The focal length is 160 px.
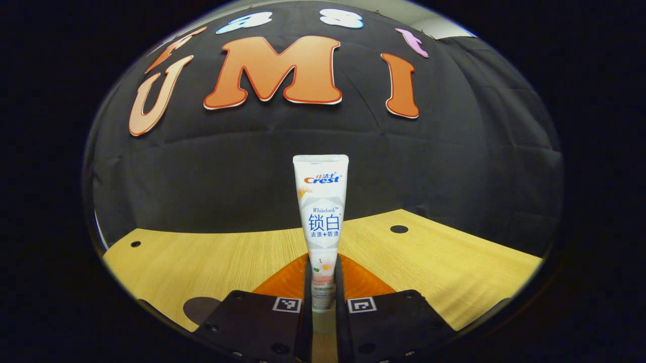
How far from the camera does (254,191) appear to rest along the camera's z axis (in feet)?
1.423

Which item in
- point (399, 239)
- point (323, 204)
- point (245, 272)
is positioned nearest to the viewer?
point (323, 204)

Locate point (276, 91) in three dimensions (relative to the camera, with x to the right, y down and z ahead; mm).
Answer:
(-127, -291, 363)

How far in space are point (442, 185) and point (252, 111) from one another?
91.3 centimetres

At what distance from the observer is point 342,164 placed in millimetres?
95

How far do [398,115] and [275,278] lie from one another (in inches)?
24.92

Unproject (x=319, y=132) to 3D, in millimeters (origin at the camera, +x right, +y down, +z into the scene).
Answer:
(-9, -167, 440)

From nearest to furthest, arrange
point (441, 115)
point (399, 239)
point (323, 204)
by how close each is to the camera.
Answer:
1. point (323, 204)
2. point (399, 239)
3. point (441, 115)

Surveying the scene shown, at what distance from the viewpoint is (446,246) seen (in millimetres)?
318

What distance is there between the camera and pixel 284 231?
0.494m

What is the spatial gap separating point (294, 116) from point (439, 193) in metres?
0.798

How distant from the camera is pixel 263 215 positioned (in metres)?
0.462

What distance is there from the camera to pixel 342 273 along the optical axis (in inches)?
4.02

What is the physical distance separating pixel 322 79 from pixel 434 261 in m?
0.630

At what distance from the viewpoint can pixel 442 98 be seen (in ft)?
1.798

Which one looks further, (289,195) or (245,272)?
(289,195)

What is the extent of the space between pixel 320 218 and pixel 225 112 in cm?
43.1

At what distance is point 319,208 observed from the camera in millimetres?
102

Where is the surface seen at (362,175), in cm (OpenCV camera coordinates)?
(13.4, -3.1, 52.6)

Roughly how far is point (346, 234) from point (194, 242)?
1.608 ft

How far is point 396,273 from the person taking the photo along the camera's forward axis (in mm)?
266

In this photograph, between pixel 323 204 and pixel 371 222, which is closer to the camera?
pixel 323 204

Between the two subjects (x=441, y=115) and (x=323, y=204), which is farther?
(x=441, y=115)
